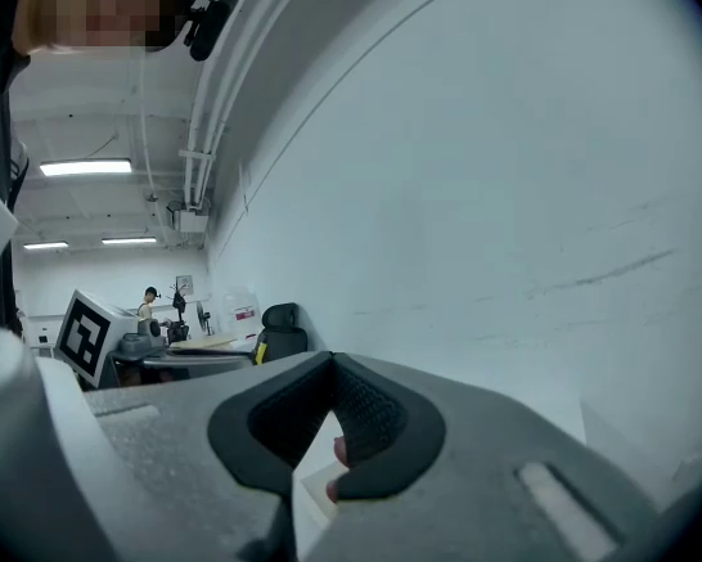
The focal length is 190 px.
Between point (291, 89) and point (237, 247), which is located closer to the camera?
point (291, 89)

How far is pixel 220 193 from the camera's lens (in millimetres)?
2518

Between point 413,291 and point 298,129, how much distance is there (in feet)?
3.654

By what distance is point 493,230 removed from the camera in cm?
43.7

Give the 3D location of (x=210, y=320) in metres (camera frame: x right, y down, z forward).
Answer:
(-3.499, 1.082, 4.173)

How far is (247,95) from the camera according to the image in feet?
4.727

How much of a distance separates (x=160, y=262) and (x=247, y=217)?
161.57 inches

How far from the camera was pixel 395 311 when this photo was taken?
687mm

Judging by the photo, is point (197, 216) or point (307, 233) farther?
point (197, 216)

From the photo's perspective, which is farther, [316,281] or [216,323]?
[216,323]

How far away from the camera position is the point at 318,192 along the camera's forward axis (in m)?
0.888

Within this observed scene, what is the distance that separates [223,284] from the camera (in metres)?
2.949

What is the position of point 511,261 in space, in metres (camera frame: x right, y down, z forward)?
(0.405, -0.039, 0.419)

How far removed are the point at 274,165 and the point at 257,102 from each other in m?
1.010

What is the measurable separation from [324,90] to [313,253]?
0.899 m

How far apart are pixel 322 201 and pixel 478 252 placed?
70.4 centimetres

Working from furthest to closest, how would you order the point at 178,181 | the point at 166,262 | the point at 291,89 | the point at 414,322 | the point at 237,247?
the point at 166,262 → the point at 178,181 → the point at 237,247 → the point at 291,89 → the point at 414,322

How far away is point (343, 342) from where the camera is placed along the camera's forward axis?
0.900m

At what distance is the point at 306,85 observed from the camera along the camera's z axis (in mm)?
833

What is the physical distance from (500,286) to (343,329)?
64.5cm

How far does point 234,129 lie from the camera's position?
176.3 centimetres

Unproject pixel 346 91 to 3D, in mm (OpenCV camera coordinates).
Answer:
(-4, -860, 651)

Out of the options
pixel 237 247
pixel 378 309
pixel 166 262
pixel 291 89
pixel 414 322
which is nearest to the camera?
pixel 414 322
